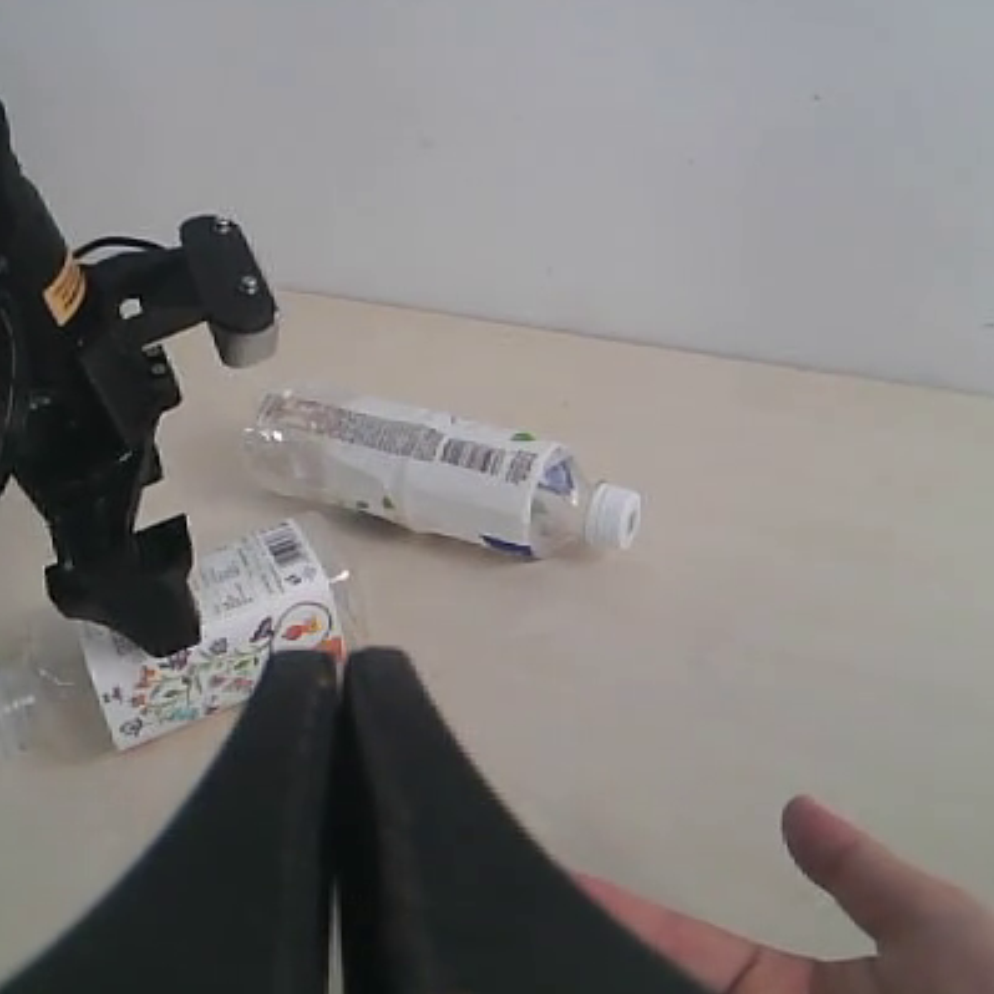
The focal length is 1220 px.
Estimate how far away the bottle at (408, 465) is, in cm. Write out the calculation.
Real size ≈ 21.6 cm
Edges: (249, 426), (638, 523)
Size in the image = √((638 - 249)² + (523 - 426)²) = 401 px
Depth = focal length × real size / size in the image = 1220 × 21.6 / 401 = 65.7 cm
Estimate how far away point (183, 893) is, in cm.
7.5
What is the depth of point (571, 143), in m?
0.716
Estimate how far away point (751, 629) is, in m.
0.560
